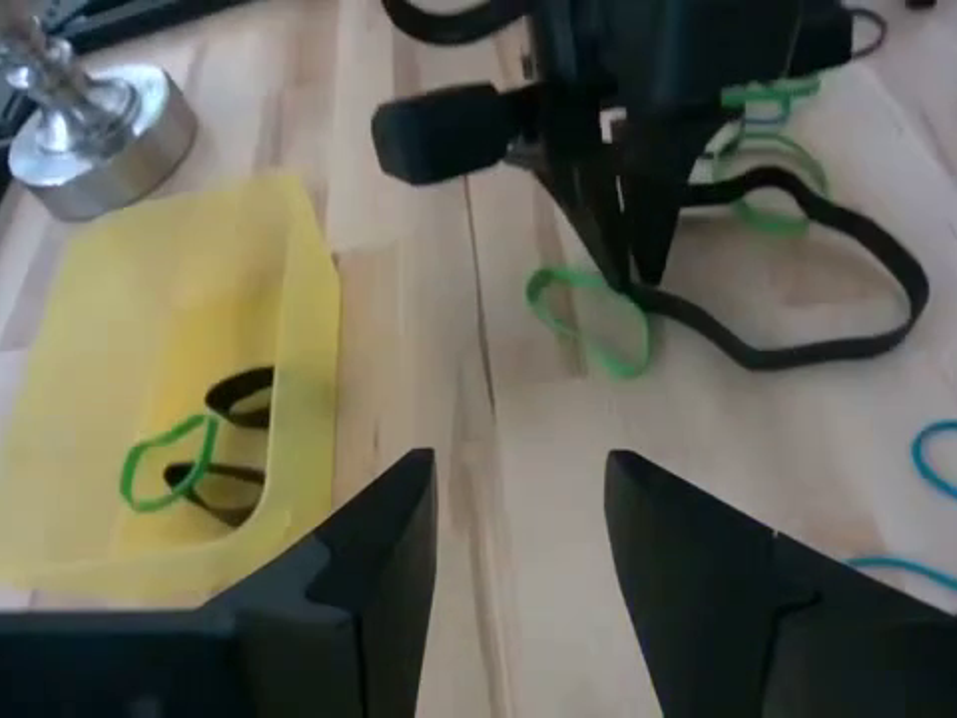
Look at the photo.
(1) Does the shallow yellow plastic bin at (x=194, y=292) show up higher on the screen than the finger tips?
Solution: Yes.
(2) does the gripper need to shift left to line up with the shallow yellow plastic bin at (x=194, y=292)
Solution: yes
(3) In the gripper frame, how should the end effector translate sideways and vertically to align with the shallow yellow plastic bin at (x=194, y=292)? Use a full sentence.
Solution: To line the gripper up with the shallow yellow plastic bin at (x=194, y=292) in its own frame, it should move 16.4 cm left and 3.0 cm down.
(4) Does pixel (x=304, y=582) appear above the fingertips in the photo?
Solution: No.
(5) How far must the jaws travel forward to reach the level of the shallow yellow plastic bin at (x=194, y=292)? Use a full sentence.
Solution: The along-axis distance from the fingertips to the shallow yellow plastic bin at (x=194, y=292) works out to 26.0 cm.
